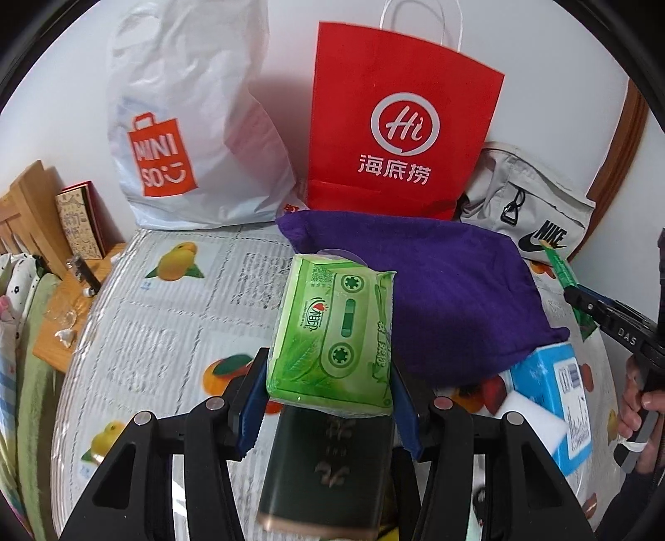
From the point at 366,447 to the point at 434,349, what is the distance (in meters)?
0.15

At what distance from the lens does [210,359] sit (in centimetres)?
22.1

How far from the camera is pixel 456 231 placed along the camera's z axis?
0.34 metres

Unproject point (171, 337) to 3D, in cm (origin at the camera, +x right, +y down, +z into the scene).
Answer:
(-16.4, 5.1, 22.7)

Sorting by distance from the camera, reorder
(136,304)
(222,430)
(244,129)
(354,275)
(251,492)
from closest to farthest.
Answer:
(222,430) < (354,275) < (251,492) < (244,129) < (136,304)

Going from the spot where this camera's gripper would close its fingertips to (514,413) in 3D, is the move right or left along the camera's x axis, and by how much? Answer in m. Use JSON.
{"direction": "right", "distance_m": 0.063}

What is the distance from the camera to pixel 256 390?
83 millimetres

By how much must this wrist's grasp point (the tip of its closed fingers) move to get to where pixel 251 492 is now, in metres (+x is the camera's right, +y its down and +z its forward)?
(-0.064, 0.133, 0.024)

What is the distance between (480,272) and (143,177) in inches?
18.09

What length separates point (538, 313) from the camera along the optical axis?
0.878ft

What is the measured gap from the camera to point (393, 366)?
0.10 metres

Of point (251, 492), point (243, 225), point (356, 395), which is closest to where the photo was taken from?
point (356, 395)

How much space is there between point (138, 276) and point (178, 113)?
20.7 cm

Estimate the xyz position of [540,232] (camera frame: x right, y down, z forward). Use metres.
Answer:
(0.366, -0.097, 0.320)

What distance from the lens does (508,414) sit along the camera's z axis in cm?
6.2

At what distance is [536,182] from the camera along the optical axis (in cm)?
28.1

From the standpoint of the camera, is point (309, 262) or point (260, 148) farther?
point (260, 148)

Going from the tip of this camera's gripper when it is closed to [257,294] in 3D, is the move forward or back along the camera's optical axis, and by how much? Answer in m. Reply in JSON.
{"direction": "forward", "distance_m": 0.140}

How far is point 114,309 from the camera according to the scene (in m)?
0.23

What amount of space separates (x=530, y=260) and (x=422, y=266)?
0.28 metres

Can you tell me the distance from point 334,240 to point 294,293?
0.714 ft

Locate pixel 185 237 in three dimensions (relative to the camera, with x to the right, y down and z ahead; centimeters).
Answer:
(-19.6, -7.0, 30.7)

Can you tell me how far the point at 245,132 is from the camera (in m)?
0.22

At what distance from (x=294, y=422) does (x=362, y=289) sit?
0.323ft

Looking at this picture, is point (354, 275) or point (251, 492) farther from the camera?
point (251, 492)

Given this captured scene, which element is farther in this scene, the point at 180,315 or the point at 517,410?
the point at 180,315

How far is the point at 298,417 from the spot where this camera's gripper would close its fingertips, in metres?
0.05
